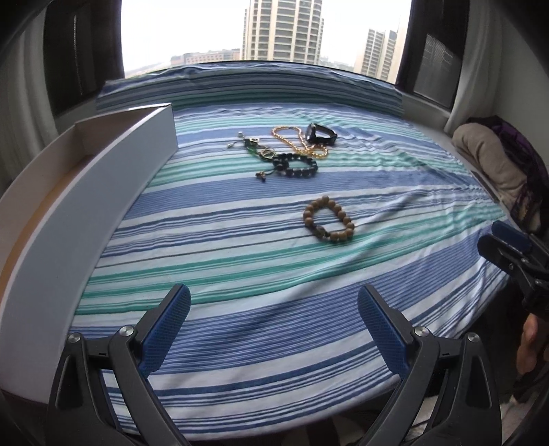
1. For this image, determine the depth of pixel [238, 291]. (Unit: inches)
7.9
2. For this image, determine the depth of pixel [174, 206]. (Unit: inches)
10.6
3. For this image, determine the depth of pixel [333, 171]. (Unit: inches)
14.1
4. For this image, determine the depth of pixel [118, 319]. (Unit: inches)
6.3
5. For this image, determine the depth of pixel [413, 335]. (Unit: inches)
2.5
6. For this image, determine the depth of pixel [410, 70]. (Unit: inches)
27.6
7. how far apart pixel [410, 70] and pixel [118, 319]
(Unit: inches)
54.6
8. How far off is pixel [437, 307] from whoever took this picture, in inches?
7.5
